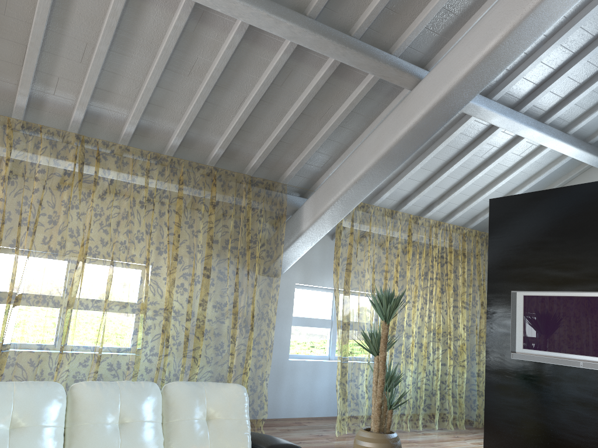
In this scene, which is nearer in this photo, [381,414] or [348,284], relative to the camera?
[381,414]

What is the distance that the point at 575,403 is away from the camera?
4.39 meters

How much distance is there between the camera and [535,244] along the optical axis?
16.2 feet

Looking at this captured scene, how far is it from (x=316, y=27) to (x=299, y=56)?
437 millimetres

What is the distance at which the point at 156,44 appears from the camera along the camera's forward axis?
394 cm

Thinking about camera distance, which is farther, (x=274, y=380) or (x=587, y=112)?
(x=274, y=380)

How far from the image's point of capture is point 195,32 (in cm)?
391

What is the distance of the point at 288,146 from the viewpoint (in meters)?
5.17

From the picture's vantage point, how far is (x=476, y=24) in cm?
391

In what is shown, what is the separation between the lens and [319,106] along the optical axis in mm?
4780

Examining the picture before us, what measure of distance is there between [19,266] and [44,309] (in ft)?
2.90

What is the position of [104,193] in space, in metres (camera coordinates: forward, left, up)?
(10.15, 3.80, 0.60)

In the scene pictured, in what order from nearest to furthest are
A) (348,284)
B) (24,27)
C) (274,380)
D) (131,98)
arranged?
(24,27) < (131,98) < (274,380) < (348,284)

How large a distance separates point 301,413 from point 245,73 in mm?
4111

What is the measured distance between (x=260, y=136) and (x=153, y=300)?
5976 mm

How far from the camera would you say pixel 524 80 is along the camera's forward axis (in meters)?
4.93

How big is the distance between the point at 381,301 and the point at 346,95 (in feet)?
6.32

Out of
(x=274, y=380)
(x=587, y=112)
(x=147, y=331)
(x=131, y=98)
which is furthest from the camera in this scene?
(x=147, y=331)

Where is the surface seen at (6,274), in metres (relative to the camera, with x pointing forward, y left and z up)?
(9.32, 5.27, -0.91)

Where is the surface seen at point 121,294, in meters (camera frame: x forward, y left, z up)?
(9.78, 3.36, -1.34)

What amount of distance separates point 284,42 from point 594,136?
3.87 meters

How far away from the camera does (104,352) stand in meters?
9.40
